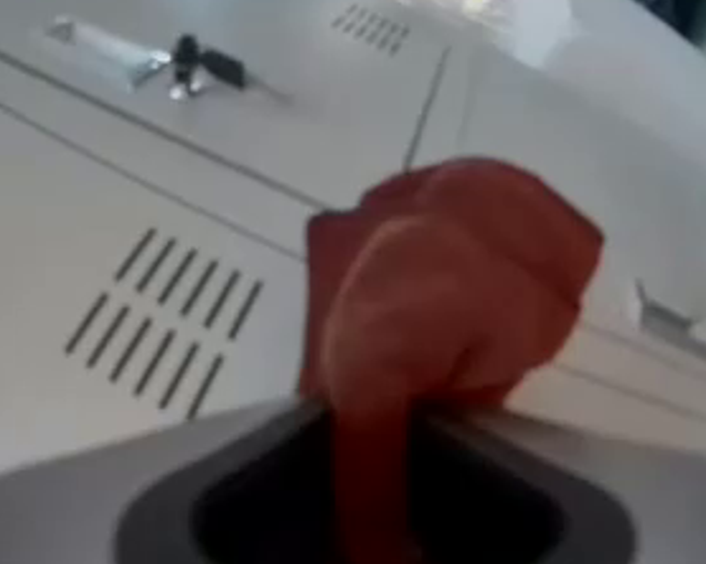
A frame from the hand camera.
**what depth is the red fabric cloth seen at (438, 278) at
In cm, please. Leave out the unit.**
10.5

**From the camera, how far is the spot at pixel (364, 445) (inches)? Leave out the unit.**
3.9

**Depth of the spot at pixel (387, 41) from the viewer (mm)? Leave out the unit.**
282

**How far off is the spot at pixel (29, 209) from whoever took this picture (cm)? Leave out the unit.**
14.7

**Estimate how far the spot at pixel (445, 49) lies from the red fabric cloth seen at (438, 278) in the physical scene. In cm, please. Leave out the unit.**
29.9

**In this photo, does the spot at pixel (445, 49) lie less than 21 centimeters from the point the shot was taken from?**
no

